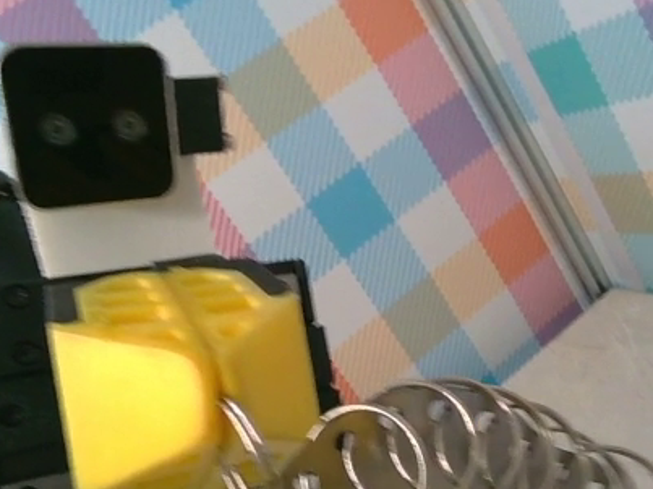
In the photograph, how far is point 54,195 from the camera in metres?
0.175

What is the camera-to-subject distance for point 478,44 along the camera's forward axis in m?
0.834

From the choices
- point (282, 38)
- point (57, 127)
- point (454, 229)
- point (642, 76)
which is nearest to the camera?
point (57, 127)

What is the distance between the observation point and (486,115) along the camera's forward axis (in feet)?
2.837

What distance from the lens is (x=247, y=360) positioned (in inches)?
4.31

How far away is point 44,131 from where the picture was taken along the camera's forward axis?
170 mm

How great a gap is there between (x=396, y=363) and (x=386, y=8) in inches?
17.91

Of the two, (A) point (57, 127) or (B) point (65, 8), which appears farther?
(B) point (65, 8)

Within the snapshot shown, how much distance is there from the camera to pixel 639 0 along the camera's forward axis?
608 millimetres

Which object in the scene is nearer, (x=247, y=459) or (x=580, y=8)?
(x=247, y=459)

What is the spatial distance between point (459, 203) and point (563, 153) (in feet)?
0.479

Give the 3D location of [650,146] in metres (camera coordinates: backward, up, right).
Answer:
(-0.697, 0.106, 0.354)

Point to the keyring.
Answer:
[516, 455]

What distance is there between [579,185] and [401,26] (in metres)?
0.310

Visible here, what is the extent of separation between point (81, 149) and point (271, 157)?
0.616 m

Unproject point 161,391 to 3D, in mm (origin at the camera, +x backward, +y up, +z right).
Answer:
(-104, -24, -27)

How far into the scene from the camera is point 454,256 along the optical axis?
0.867 metres

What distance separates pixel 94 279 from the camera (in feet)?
0.599
